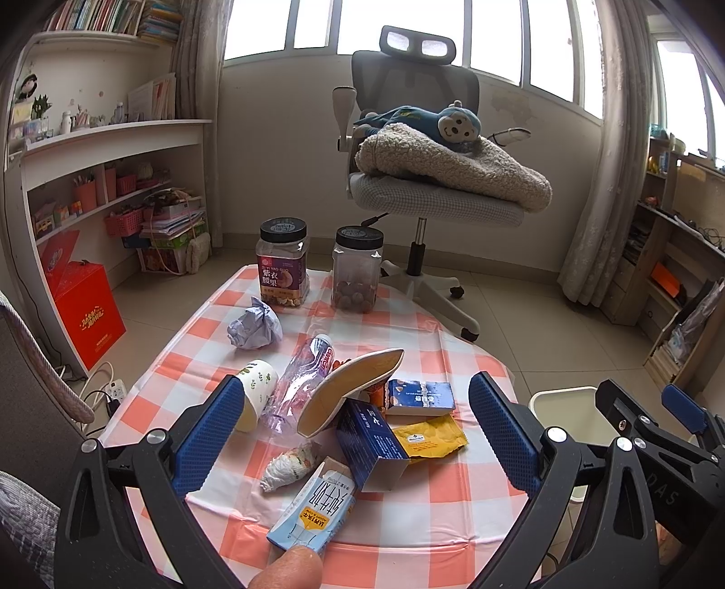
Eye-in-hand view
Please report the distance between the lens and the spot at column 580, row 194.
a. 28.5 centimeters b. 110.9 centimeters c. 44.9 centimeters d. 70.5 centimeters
b.
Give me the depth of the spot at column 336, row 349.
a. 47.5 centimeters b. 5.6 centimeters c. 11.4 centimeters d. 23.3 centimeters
a.
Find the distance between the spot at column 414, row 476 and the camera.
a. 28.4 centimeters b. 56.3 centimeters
a.
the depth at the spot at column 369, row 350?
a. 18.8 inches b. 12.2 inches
a.
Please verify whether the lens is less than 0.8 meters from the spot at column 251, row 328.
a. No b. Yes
b.
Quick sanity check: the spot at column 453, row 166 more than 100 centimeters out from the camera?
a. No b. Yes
a.
